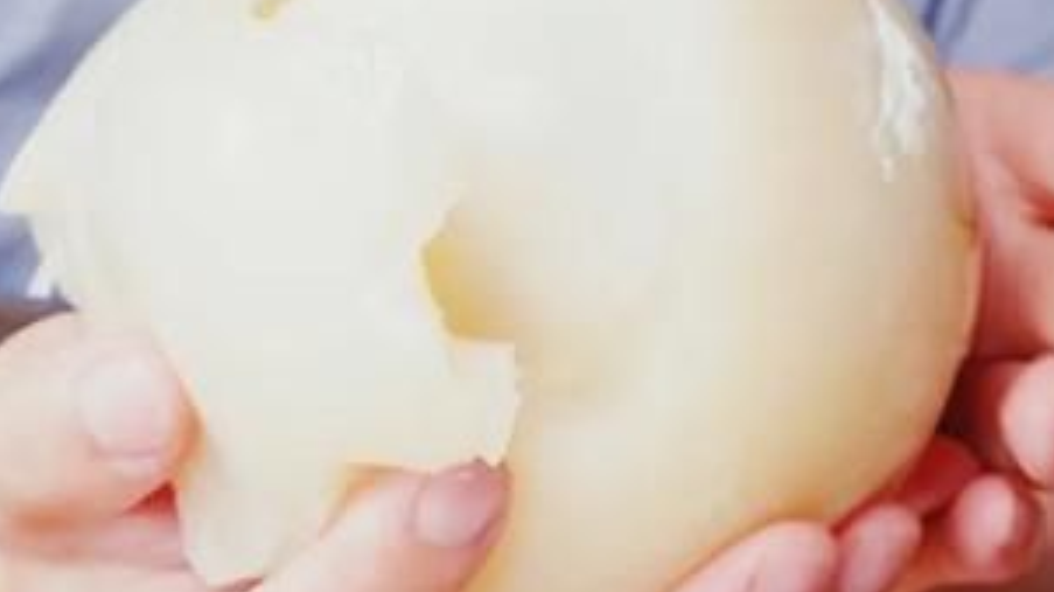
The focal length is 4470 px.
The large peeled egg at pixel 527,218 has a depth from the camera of 71 cm.
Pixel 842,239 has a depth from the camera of 71 cm.
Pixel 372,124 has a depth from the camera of 69 cm.
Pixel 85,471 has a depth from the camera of 69 cm.
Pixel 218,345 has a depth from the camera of 70 cm.
